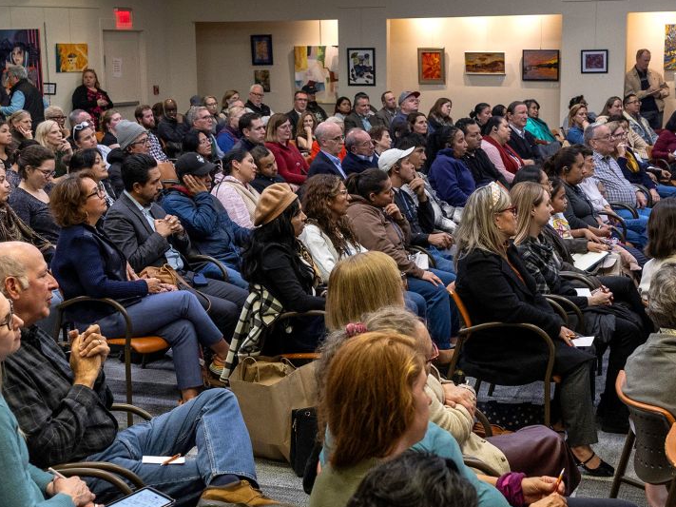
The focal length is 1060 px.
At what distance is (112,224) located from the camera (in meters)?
5.93

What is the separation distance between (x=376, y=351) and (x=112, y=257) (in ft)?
10.1

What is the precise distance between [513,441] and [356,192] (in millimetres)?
3063

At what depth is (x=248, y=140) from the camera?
9224 mm

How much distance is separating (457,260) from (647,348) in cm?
170

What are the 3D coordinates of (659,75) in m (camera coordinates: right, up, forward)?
(4.62, 2.55, 15.14)

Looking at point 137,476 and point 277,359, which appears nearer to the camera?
point 137,476

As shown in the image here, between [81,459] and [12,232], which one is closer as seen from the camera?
[81,459]

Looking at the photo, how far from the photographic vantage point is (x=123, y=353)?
5.99 m

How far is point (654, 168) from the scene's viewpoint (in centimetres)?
1105

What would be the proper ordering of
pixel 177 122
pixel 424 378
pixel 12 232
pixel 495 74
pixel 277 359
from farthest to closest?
1. pixel 495 74
2. pixel 177 122
3. pixel 12 232
4. pixel 277 359
5. pixel 424 378

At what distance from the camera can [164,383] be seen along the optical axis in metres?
5.95

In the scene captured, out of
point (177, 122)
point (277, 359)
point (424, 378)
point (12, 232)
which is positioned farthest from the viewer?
point (177, 122)

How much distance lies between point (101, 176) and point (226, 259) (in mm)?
1076

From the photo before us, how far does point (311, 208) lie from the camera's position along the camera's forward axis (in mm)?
5538

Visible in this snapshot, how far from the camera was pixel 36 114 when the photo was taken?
537 inches

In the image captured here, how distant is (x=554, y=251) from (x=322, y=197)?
4.57ft

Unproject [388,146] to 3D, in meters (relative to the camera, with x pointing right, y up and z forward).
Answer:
(0.45, 0.96, 9.47)

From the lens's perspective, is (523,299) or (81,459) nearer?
(81,459)

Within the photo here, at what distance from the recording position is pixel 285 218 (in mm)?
5065

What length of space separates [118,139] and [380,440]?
21.7 ft

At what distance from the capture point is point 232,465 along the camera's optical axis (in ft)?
11.0

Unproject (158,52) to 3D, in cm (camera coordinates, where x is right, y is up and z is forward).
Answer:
(-293, 327, 1738)
